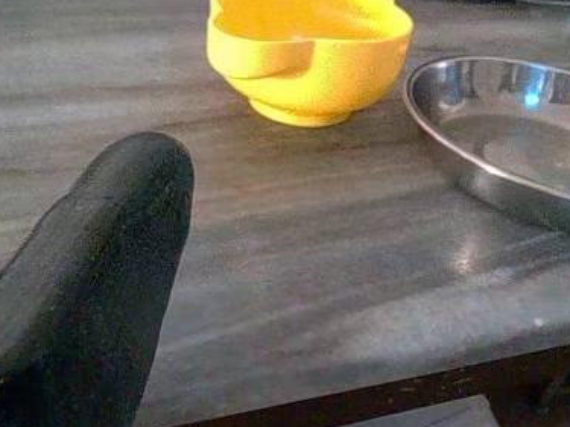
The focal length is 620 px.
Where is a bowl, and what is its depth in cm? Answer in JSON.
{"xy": [304, 47], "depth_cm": 27.7}
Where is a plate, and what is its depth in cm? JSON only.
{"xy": [560, 136], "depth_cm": 34.9}
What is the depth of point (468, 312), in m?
0.227
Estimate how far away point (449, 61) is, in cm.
35.7
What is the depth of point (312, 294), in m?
0.221
